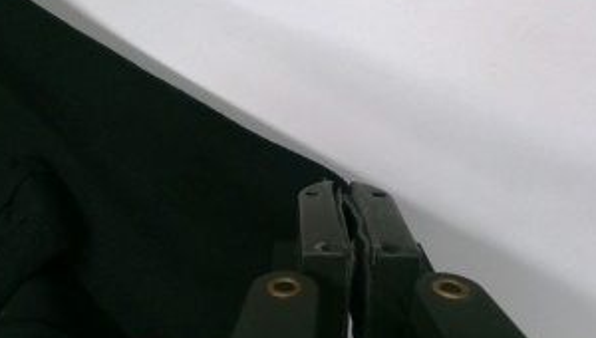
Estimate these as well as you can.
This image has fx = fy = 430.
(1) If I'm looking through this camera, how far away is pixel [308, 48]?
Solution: 232 mm.
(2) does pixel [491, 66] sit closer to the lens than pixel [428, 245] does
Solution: No.
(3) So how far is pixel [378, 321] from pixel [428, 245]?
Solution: 109 mm.
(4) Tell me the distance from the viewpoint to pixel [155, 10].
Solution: 260 mm.
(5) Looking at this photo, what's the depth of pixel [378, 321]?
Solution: 75 mm.
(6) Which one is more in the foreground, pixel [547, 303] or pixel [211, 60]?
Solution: Pixel [547, 303].
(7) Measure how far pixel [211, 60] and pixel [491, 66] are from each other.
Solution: 144 mm.
